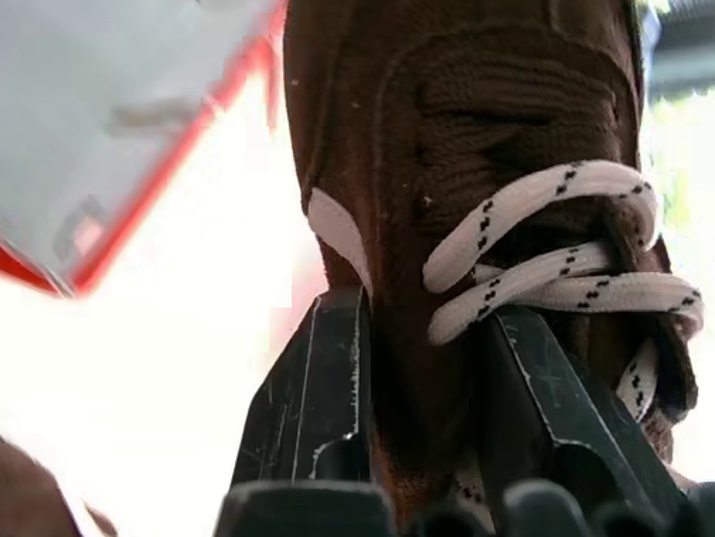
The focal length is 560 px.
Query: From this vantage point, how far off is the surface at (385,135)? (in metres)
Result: ~0.089 metres
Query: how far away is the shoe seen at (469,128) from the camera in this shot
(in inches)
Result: ~3.5 inches
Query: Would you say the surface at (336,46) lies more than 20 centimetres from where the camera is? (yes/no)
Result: No
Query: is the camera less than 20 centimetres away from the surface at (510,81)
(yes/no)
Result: Yes
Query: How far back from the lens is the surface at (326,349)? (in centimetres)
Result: ~7.3 centimetres
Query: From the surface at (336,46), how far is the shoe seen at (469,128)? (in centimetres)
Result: ~2.7 centimetres
